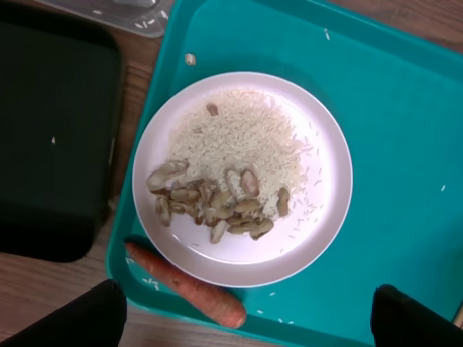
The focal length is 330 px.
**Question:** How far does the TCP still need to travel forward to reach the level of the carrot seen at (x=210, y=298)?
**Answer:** 0.147 metres

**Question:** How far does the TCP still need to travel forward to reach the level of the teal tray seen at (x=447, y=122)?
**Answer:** 0.226 metres

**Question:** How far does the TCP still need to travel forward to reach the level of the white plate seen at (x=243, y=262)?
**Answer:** 0.174 metres

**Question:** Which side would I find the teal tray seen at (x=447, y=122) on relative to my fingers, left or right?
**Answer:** Right

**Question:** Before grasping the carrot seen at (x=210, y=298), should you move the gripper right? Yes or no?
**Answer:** No

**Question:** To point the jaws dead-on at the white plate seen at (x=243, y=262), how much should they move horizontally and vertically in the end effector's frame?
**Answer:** 0.005 metres left; 0.132 metres down

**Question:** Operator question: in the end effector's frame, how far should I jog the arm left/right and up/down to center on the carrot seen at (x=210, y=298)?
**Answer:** 0.035 metres left; 0.149 metres down

